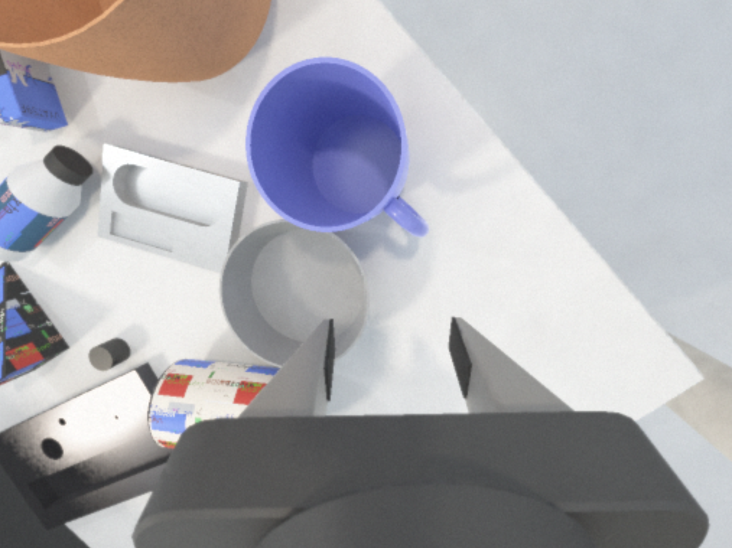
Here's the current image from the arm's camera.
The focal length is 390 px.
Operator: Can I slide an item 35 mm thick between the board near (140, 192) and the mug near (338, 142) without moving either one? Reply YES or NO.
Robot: YES
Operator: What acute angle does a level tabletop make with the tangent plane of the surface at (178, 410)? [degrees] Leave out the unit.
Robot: 23
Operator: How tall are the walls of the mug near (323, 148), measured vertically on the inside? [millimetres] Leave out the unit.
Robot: 107
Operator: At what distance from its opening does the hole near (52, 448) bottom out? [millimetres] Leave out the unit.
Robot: 12
